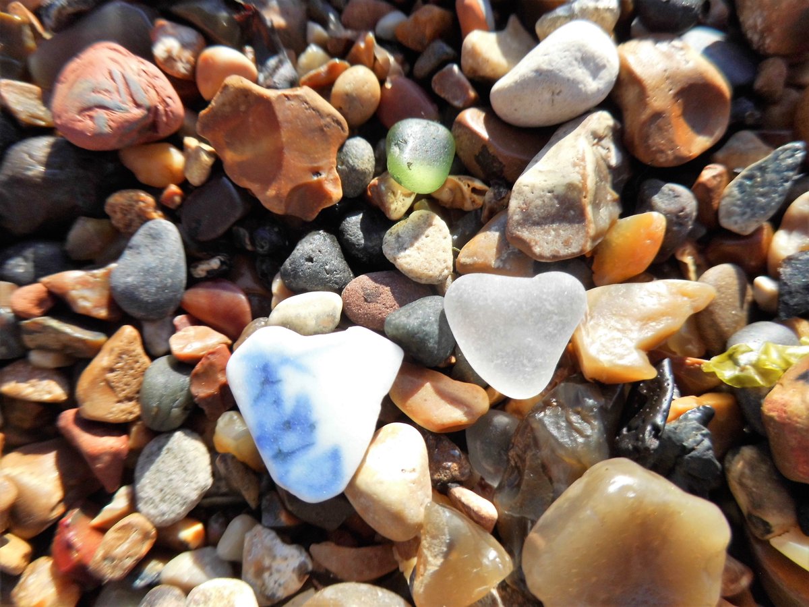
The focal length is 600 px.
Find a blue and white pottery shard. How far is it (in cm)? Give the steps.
Location: (312, 403)
Edge pixels: (296, 495), (323, 335)
Apparent size = √((323 − 296)² + (495 − 335)²) = 162 px
Physical size ≈ 2.3 cm
Distance from the camera = focal length × physical size ÷ apparent size = 600 × 2.3 ÷ 162 = 8.5 cm
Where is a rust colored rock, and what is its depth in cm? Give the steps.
Location: (276, 144)
Edge pixels: (216, 96), (340, 197)
Apparent size = √((340 − 216)² + (197 − 96)²) = 160 px
Physical size ≈ 2.5 cm
Distance from the camera = focal length × physical size ÷ apparent size = 600 × 2.5 ÷ 160 = 9.4 cm
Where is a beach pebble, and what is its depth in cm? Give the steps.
Location: (558, 77)
Edge pixels: (500, 116), (613, 43)
Apparent size = √((613 − 500)² + (116 − 43)²) = 135 px
Physical size ≈ 2.0 cm
Distance from the camera = focal length × physical size ÷ apparent size = 600 × 2.0 ÷ 135 = 8.9 cm
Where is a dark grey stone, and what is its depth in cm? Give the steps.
Location: (150, 272)
Edge pixels: (140, 319), (163, 219)
Apparent size = √((163 − 140)² + (319 − 219)²) = 103 px
Physical size ≈ 1.6 cm
Distance from the camera = focal length × physical size ÷ apparent size = 600 × 1.6 ÷ 103 = 9.3 cm
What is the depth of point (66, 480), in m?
0.092
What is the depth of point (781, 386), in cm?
7.9
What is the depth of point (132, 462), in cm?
9.5
